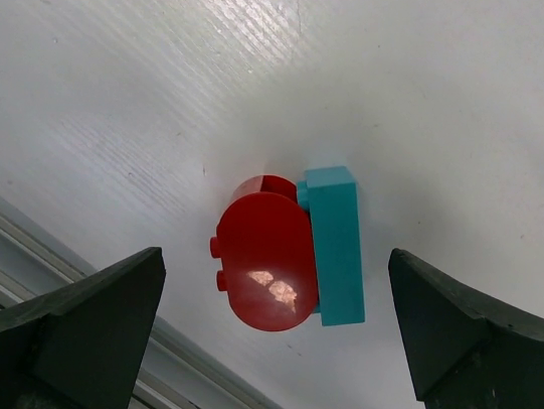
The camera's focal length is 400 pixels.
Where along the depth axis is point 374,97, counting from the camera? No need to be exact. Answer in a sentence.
Its depth is about 17 centimetres.
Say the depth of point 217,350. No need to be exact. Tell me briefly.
Looks like 21 centimetres.
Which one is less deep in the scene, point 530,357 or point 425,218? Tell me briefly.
Should be point 530,357.
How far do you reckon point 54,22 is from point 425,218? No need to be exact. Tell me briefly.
roughly 19 centimetres
